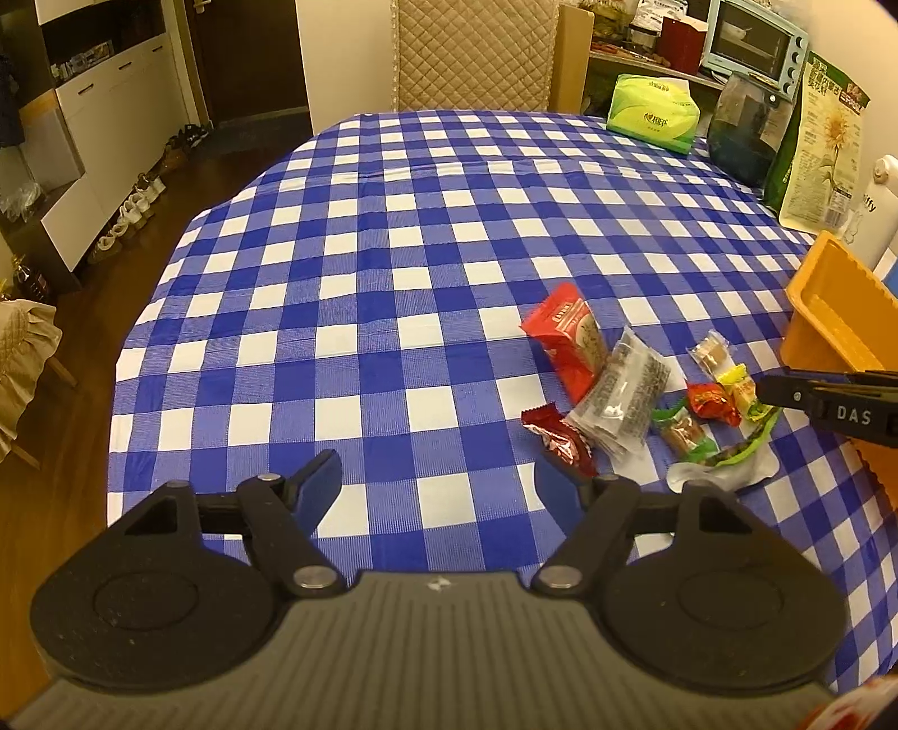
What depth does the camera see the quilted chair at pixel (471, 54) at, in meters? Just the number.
0.891
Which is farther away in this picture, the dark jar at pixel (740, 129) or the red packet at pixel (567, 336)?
dark jar
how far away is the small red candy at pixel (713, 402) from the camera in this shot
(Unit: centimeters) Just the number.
22.5
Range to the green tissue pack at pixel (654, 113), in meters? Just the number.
0.471
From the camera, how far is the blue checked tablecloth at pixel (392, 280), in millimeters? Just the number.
312
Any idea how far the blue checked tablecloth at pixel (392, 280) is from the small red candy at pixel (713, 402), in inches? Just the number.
9.6
